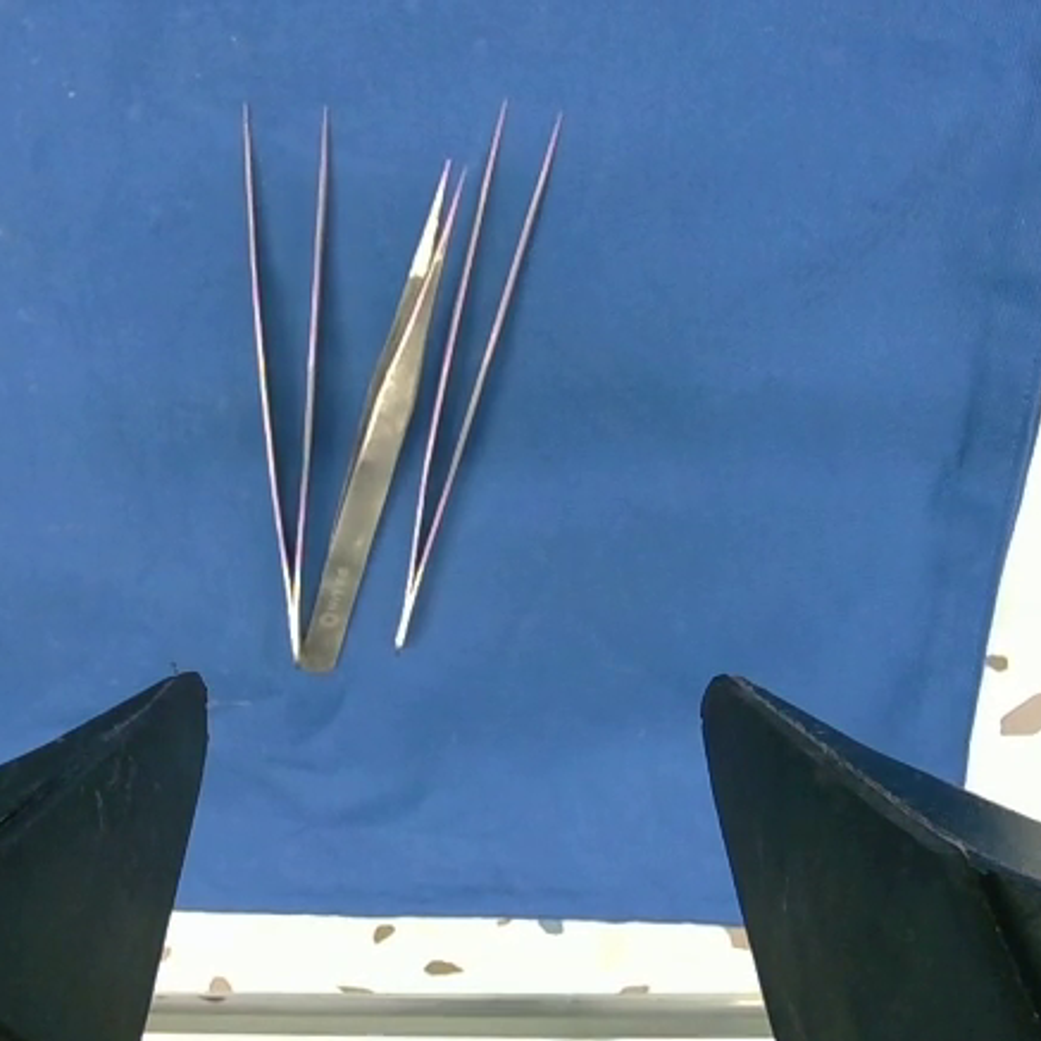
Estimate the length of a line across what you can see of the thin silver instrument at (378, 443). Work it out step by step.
Physical size ≈ 11.9 cm
Edges: (314, 669), (443, 218)
Apparent size = √((443 - 314)² + (669 - 218)²) = 469 px
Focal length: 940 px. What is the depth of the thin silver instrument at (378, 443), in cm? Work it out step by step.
Distance = focal length × physical size / apparent size = 940 × 11.9 / 469 = 23.9 cm
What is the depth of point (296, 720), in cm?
26.3
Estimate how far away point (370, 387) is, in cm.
22.2
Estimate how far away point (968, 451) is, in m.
0.225
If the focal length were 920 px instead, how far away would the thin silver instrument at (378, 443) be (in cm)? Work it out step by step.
Distance = focal length × physical size / apparent size = 920 × 11.9 / 469 = 23.3 cm
